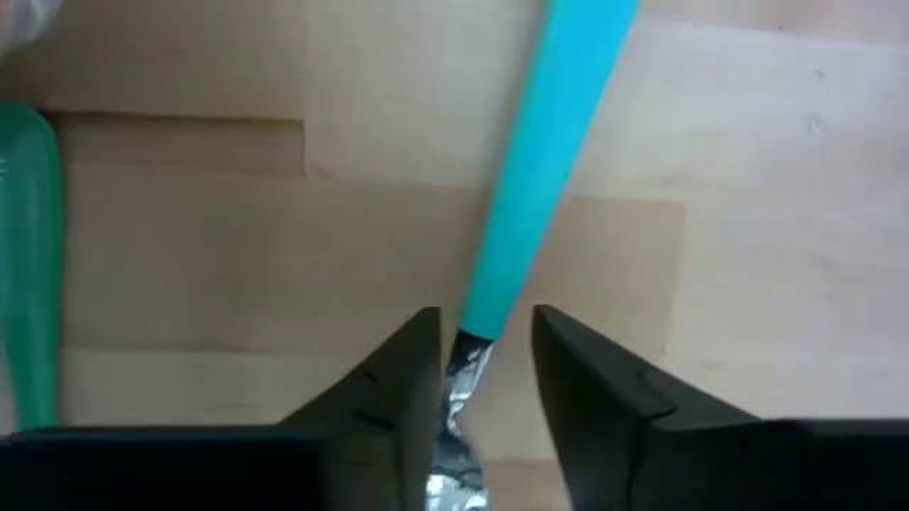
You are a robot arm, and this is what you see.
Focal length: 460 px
The light blue handle located at [585, 27] right or left of gripper? right
Using the wrist camera's axes, express the position of the green-handled spoon located at [30, 161] relative to the light blue handle located at [585, 27] as left/right, up/down and forward/back distances. A rough figure will do. 12 cm left, 3 cm down and 0 cm forward
